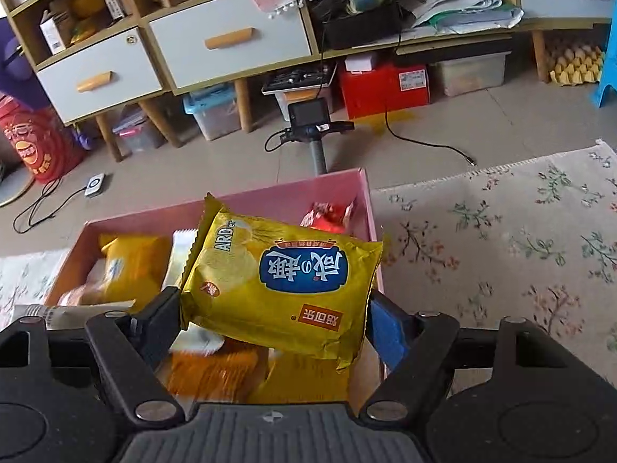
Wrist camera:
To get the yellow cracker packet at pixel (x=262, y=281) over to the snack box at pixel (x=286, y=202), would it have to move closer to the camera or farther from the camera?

farther

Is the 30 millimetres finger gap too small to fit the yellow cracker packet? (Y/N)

Y

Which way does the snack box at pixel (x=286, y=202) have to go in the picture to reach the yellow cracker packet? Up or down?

down

